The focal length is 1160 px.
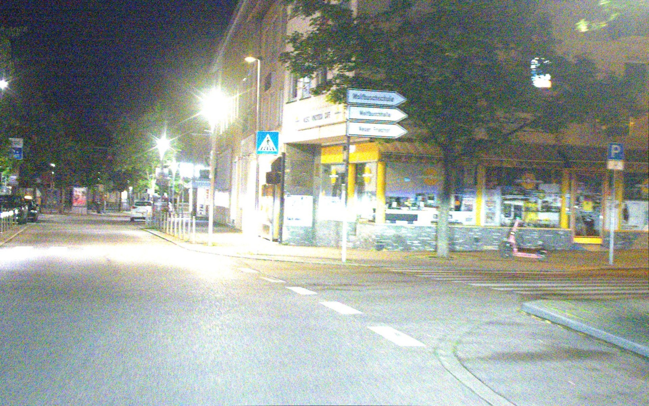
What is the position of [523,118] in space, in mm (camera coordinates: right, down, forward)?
(5353, -2126, 30773)

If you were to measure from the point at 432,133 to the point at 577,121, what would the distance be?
4950 mm

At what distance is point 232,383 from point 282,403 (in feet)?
2.84

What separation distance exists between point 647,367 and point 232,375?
11.8 ft

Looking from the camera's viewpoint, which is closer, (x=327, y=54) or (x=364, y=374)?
(x=364, y=374)

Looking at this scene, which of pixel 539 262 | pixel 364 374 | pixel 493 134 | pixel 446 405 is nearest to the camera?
pixel 446 405

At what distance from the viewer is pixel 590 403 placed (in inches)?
321

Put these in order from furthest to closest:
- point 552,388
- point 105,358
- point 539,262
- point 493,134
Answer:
point 493,134
point 539,262
point 105,358
point 552,388

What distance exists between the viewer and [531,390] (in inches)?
338

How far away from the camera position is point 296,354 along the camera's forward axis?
10536 mm

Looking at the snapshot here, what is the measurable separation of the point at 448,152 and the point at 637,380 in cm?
2221

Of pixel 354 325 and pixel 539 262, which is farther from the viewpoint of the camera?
pixel 539 262

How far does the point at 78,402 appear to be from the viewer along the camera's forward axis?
812 cm

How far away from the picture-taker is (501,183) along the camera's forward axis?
33.9m

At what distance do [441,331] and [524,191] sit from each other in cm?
2561

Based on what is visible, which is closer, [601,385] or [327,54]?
[601,385]

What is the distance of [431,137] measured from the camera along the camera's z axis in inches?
1187

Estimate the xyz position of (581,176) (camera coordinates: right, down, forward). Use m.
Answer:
(7.67, -0.67, 34.32)

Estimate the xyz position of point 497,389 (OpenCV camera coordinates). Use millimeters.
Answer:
(1292, 1401, 8559)

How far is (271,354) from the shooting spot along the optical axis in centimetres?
1043

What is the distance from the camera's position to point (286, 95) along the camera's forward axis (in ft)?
139

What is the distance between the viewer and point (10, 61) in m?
25.0

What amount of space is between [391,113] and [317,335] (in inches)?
602
